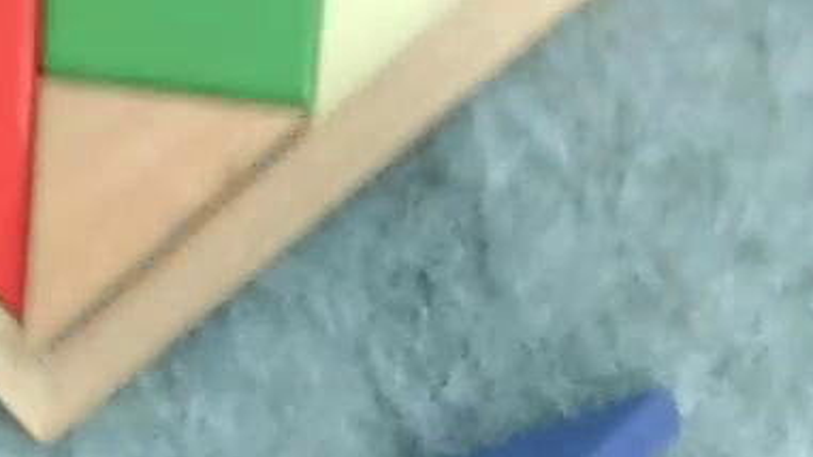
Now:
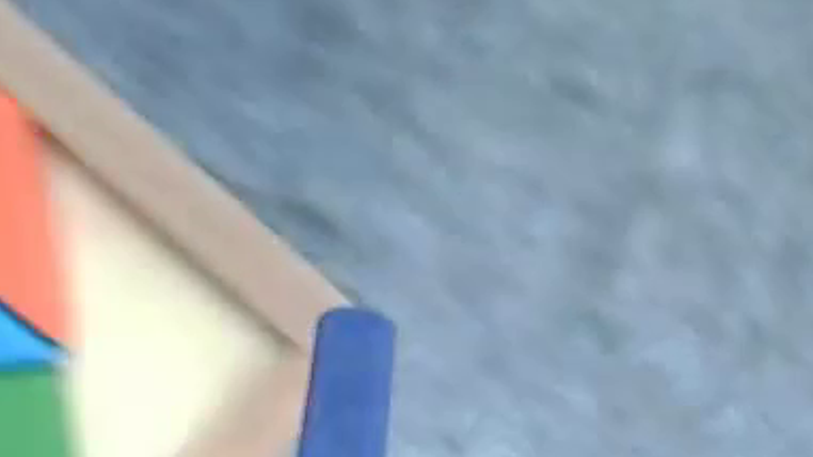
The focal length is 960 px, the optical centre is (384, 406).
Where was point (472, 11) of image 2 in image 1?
out of view
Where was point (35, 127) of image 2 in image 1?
out of view
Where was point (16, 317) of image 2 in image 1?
out of view
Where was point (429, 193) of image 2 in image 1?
out of view
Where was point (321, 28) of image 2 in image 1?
out of view
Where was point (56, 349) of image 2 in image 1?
out of view
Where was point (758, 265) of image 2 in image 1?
out of view
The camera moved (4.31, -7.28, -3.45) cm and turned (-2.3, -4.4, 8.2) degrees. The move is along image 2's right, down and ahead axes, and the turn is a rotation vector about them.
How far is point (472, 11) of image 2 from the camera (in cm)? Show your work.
In image 1: out of view, so can't triangulate
Depth by eye ≈ 15.1 cm
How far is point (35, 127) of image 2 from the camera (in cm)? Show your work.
In image 1: out of view, so can't triangulate
Depth by eye ≈ 14.4 cm
